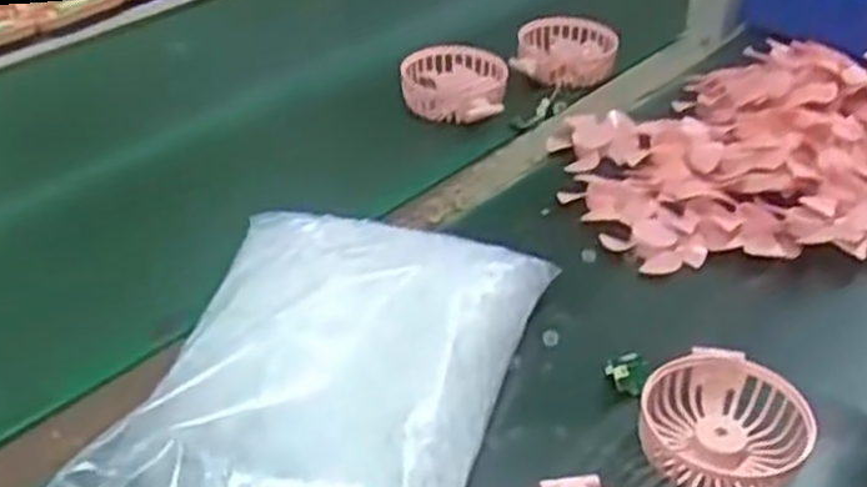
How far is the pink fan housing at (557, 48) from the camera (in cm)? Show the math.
Edges: (509, 59), (616, 59)
True span ≈ 9.7 cm
Span in the image = 616 - 509 = 107 px
Focal length ≈ 970 px
Depth = focal length · true span / span in the image = 970 · 9.7 / 107 = 87.9 cm
